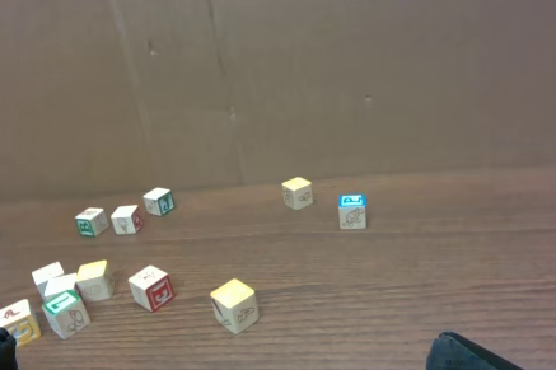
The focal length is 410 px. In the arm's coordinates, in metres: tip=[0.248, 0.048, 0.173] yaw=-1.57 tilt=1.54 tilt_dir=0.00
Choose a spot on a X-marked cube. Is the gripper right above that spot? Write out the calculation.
X-marked cube: pixel (233, 296)
Where the gripper would land: below the image
Error right in the image ≈ -0.026 m
Error up in the image ≈ 0.213 m
Image right, in the arm's axes = (cos(yaw), sin(yaw)) = (cos(-1.57), sin(-1.57)) = (0.001, -1.000)
Image up, in the arm's axes = (-sin(yaw), cos(yaw)) = (1.000, 0.001)
Move = error right × image right + error up × image up = -0.026 × (0.001, -1.000) + 0.213 × (1.000, 0.001) = (0.213, 0.026) m
Target = tip + move = (0.248, 0.048) + (0.213, 0.026) = (0.461, 0.074) m
Distance to move = √(0.213² + 0.026²) = 0.215 m
Lined up (within 0.02 m)? 0.215 ≥ 0.02, so no
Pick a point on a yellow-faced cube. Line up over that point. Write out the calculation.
Yellow-faced cube: pixel (15, 317)
Where the gripper would land: below the image
Error right in the image ≈ -0.237 m
Error up in the image ≈ 0.231 m
Image right, in the arm's axes = (cos(yaw), sin(yaw)) = (cos(-1.57), sin(-1.57)) = (0.001, -1.000)
Image up, in the arm's axes = (-sin(yaw), cos(yaw)) = (1.000, 0.001)
Move = error right × image right + error up × image up = -0.237 × (0.001, -1.000) + 0.231 × (1.000, 0.001) = (0.231, 0.237) m
Target = tip + move = (0.248, 0.048) + (0.231, 0.237) = (0.479, 0.285) m
Distance to move = √(0.231² + 0.237²) = 0.331 m
Lined up already (within 0.02 m)? 0.331 ≥ 0.02, so no
